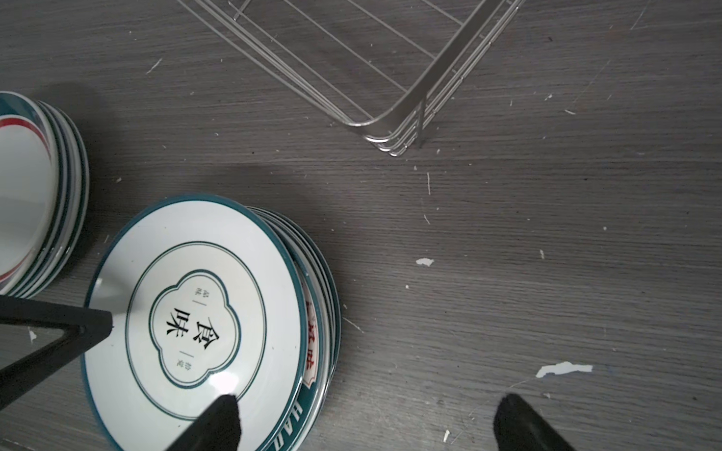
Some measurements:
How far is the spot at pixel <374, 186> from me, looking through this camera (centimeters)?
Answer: 26.8 centimeters.
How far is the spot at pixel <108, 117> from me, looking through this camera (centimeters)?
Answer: 36.1 centimeters.
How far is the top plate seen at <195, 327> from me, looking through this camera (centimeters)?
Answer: 23.9 centimeters.
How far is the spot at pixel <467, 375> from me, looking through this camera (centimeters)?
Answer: 23.3 centimeters.
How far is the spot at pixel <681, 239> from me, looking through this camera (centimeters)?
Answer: 20.6 centimeters.
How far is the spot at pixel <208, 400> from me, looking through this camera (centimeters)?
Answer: 23.2 centimeters.
